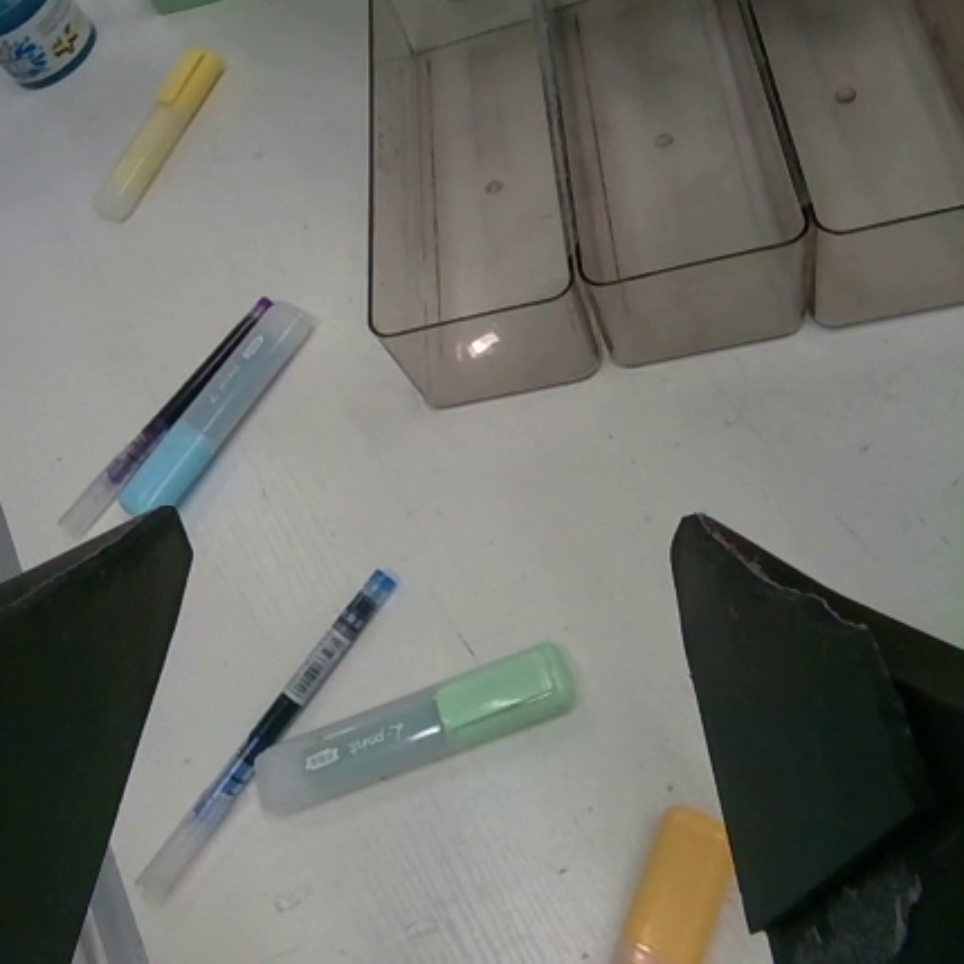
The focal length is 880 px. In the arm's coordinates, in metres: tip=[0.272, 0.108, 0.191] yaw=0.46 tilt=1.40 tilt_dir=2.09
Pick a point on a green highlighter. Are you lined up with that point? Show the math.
Green highlighter: at (423, 729)
Going straight down, the gripper lands at: (592, 728)
Error right in the image ≈ -0.057 m
Error up in the image ≈ 0.000 m
Image right, in the arm's axes = (cos(yaw), sin(yaw)) = (cos(0.46), sin(0.46)) = (0.896, 0.444)
Image up, in the arm's axes = (-sin(yaw), cos(yaw)) = (-0.444, 0.896)
Move = error right × image right + error up × image up = -0.057 × (0.896, 0.444) + 0.000 × (-0.444, 0.896) = (-0.051, -0.025) m
Target = tip + move = (0.272, 0.108) + (-0.051, -0.025) = (0.221, 0.083) m
Distance to move = √((-0.051)² + (-0.025)²) = 0.057 m
Lined up (within 0.02 m)? 0.057 ≥ 0.02, so no
